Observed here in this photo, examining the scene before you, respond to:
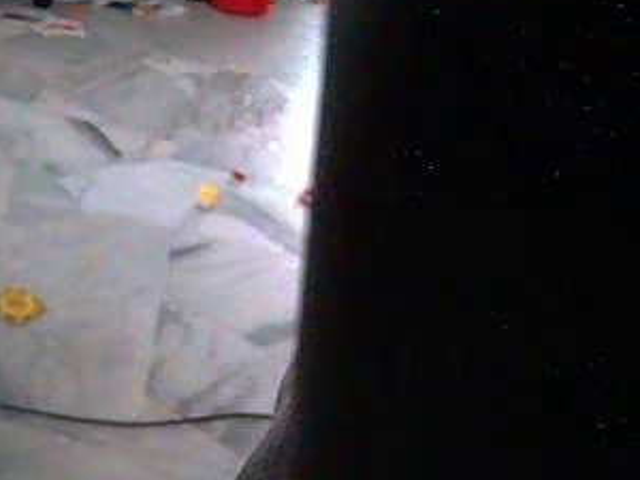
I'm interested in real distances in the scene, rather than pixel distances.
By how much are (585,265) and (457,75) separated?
0.053 ft

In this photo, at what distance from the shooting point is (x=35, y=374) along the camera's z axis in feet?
4.17

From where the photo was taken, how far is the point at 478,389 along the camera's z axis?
6.3 cm

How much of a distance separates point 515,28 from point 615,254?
17 millimetres

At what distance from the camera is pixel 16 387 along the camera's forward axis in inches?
48.89

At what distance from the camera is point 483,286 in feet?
0.20

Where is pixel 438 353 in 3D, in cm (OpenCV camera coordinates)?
(0.9, 0.8, 6.2)

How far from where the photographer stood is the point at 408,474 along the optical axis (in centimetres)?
6.3

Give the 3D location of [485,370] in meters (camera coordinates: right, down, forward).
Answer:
(0.012, 0.010, 0.063)

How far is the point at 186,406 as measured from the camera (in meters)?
1.28

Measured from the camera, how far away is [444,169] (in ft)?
0.20

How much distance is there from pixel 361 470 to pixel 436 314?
0.043ft

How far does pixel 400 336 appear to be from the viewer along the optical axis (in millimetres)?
63

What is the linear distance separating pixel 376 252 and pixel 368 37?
0.049 ft

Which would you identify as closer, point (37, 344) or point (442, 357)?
point (442, 357)

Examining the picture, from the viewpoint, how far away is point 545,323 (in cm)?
6.2

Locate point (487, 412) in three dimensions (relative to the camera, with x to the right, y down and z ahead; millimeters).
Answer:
(12, 13, 63)

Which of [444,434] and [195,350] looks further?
[195,350]

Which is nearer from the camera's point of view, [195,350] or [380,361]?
[380,361]
